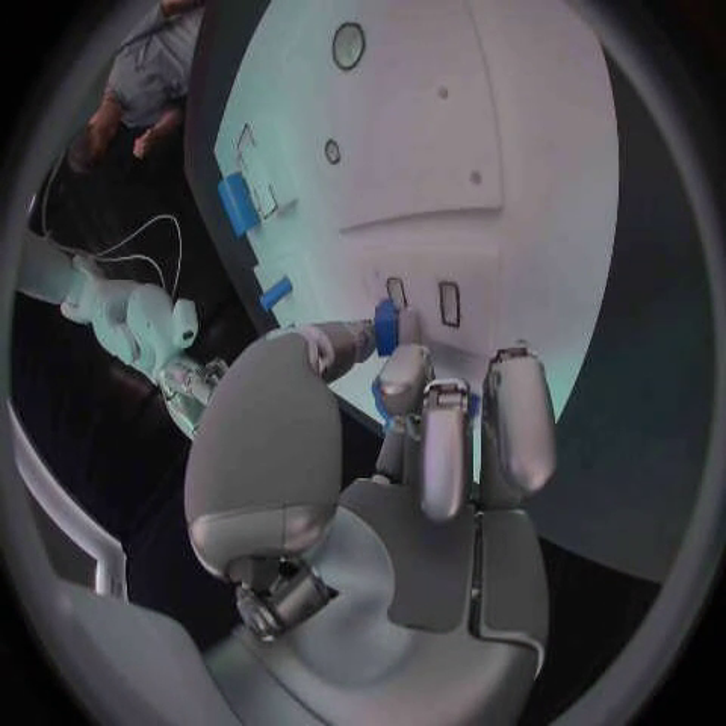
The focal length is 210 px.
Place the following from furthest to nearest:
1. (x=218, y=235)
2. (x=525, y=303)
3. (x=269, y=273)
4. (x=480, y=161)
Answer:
(x=218, y=235)
(x=269, y=273)
(x=525, y=303)
(x=480, y=161)

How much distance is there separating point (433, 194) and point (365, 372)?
18.3 cm

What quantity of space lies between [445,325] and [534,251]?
2.45 inches

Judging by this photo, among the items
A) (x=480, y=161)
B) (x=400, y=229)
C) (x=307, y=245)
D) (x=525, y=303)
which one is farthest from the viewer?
(x=307, y=245)

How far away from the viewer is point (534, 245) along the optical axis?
0.066 m

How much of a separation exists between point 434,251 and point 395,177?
3.7cm

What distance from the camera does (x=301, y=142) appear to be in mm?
110

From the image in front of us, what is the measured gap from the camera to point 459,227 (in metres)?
0.087

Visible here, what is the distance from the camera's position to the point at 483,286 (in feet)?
0.299

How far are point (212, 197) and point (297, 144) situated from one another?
1.083 ft

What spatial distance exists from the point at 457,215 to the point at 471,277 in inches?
1.01

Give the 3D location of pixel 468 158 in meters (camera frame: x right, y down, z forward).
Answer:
(0.042, -0.066, 0.061)

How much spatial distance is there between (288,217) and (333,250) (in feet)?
0.216

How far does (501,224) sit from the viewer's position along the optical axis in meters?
0.072

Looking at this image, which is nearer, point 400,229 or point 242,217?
point 400,229

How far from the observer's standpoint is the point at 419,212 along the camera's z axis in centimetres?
9.0

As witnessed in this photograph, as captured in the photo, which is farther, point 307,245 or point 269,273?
point 269,273

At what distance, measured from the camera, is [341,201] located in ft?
0.389

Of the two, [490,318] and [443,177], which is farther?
[490,318]

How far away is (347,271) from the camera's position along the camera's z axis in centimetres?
16.0

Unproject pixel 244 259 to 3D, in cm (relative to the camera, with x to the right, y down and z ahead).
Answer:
(-23.2, -15.9, 33.6)

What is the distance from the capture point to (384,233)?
4.67 inches

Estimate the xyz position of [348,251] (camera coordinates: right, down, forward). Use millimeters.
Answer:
(-13, -67, 147)
